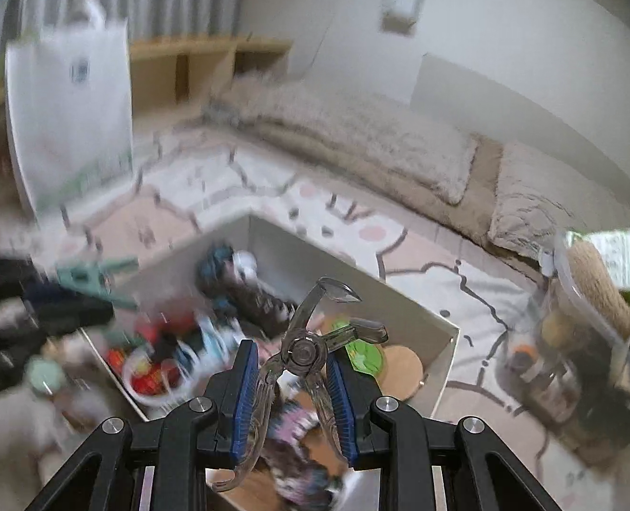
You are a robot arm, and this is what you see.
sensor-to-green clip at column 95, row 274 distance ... 12.8 cm
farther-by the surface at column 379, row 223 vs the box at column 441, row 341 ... 30.1 cm
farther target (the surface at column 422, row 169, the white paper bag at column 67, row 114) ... the surface at column 422, row 169
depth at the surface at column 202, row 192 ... 58.3 cm
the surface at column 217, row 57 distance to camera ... 85.7 cm
